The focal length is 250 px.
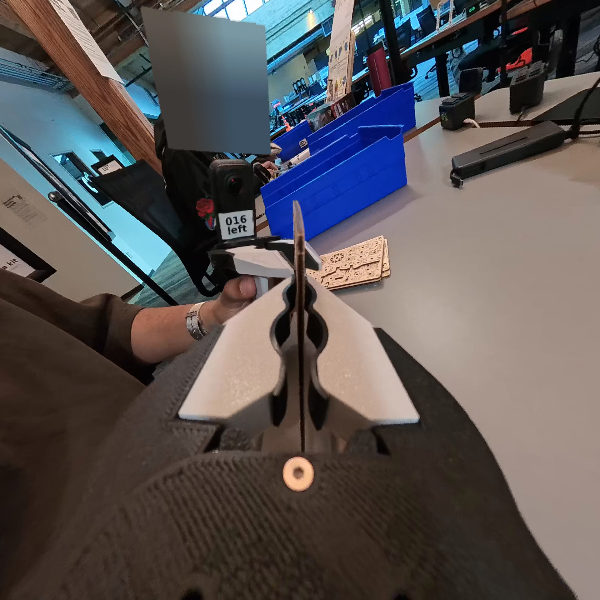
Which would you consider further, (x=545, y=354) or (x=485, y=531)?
(x=545, y=354)

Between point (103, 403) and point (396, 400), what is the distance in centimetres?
33.4

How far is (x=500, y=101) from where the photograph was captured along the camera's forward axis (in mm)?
572

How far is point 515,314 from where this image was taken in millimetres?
220

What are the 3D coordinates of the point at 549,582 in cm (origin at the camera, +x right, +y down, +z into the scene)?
(4.0, 4.6, 4.1)

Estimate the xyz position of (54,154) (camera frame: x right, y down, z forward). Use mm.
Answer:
(-3483, -2067, 3576)

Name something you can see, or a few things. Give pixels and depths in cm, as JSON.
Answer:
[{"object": "black power strip", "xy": [506, 149], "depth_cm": 37.5}, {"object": "wooden sheet", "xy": [297, 233], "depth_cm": 11.4}]

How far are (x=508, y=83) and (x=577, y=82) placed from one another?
5.740 ft

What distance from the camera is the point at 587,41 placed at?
7.028 feet

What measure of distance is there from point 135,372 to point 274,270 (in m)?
0.333

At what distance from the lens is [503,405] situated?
179 millimetres

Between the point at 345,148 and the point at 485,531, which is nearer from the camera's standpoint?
the point at 485,531

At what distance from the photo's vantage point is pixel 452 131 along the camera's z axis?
581 millimetres

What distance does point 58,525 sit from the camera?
198 millimetres

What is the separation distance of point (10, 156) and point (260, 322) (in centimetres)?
470.2

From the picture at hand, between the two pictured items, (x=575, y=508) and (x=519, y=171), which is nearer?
(x=575, y=508)

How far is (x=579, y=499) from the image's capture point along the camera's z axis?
0.135 m

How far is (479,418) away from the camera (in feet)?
0.592
